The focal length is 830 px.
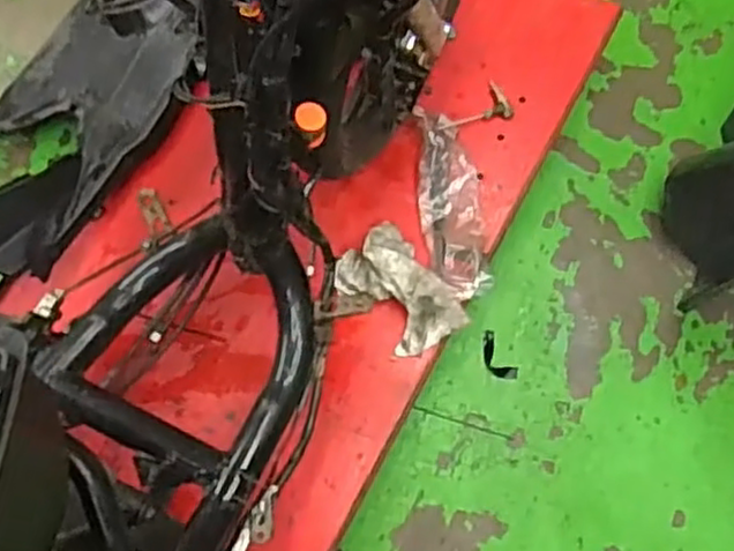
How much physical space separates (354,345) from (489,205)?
0.982 feet

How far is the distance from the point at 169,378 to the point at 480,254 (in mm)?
479

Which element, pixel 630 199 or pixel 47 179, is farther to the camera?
pixel 630 199

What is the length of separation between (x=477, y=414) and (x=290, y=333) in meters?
0.457

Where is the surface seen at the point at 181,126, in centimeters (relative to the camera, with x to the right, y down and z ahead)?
(-28.4, -22.9, 129.4)

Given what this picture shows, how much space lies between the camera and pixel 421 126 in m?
1.278

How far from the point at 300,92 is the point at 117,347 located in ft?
1.241

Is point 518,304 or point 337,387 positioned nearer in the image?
point 337,387

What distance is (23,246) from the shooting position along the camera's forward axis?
3.814 feet

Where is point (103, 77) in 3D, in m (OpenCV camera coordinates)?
(-0.427, -0.320, 1.370)

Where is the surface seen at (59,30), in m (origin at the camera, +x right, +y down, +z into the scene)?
(-0.559, -0.446, 1.543)

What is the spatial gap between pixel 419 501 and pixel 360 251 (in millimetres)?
392

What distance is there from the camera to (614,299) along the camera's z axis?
4.466 feet

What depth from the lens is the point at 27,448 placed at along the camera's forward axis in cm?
55.8

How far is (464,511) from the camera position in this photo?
4.127 feet

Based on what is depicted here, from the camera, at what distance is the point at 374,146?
3.849 ft

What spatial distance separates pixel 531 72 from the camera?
134.0 centimetres

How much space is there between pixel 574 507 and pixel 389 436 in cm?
32.2

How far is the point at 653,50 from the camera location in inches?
60.91

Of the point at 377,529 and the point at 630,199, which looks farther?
the point at 630,199

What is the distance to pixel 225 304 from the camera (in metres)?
1.229
